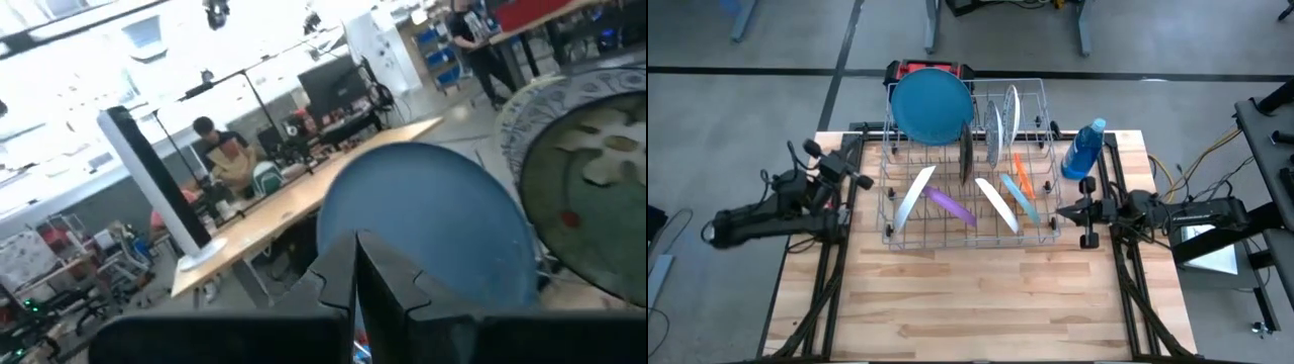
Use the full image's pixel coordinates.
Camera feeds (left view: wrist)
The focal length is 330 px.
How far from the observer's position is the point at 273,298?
2.203 meters

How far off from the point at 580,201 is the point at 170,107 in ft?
10.415

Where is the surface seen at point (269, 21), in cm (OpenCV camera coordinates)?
(-75.4, -215.8, 430.4)

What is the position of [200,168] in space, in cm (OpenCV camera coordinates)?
(-116.7, -15.6, 303.4)

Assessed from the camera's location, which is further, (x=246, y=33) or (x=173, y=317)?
(x=246, y=33)

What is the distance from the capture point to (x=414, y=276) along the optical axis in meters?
0.071

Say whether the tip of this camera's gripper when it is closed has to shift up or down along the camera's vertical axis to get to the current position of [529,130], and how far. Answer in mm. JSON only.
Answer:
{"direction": "up", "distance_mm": 90}

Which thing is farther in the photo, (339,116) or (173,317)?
(339,116)

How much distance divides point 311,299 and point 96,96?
184.29 inches

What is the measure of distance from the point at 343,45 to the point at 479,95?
2.156 m

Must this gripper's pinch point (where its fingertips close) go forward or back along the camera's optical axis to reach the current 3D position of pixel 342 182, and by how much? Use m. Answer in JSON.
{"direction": "forward", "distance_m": 0.292}

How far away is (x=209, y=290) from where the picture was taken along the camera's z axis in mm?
3547

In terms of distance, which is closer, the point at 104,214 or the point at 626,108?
the point at 626,108

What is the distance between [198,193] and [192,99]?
0.885 meters

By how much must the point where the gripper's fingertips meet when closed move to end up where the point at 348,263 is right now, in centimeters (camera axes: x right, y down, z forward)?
(-0.5, 0.0, -3.1)

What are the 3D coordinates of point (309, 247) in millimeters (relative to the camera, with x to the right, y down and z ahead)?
(-110, 437, 2310)

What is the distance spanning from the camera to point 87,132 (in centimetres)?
403.2

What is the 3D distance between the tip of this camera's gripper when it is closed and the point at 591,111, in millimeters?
295

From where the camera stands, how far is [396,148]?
43.6 centimetres

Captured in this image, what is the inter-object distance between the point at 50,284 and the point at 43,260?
0.318 m

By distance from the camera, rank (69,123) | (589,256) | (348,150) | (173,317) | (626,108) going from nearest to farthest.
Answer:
(173,317), (626,108), (589,256), (348,150), (69,123)

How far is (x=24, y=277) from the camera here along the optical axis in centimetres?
392.2

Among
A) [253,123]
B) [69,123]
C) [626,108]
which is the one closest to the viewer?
[626,108]

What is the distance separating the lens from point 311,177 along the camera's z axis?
2.355 m

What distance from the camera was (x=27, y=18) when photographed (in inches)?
80.04

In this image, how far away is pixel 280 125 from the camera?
3.515m

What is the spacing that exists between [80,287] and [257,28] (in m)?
4.047
